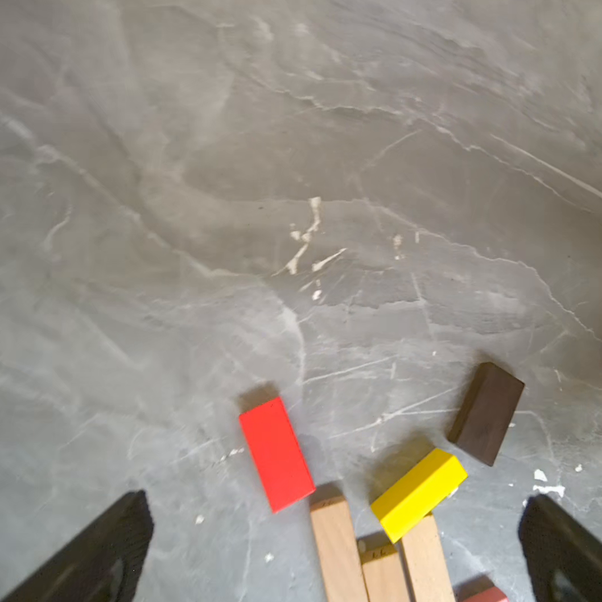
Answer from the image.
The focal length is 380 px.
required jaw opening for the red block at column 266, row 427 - 2.9 cm
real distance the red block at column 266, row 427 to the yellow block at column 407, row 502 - 9.7 cm
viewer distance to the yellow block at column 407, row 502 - 23.4 cm
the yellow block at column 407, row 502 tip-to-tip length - 6.0 cm
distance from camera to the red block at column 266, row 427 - 24.5 cm
